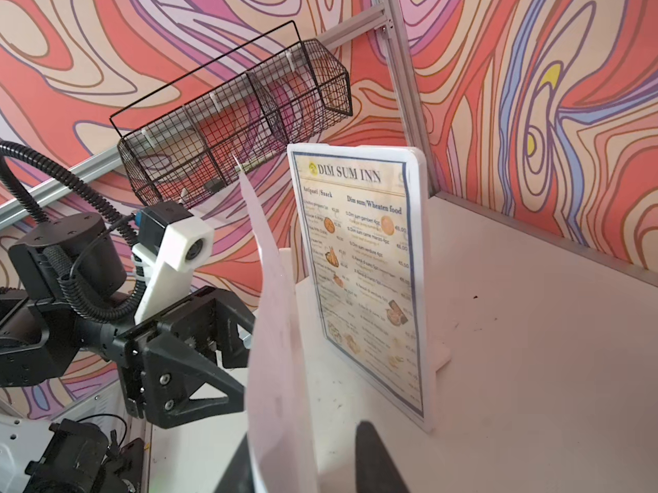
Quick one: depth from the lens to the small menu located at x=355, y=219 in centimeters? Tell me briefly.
39.8 centimeters or so.

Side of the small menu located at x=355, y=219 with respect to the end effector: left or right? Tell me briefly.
right

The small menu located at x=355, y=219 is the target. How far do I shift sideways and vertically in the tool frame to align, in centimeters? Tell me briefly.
Go 4.5 centimeters right and 6.7 centimeters down.

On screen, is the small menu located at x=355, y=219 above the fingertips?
Yes.

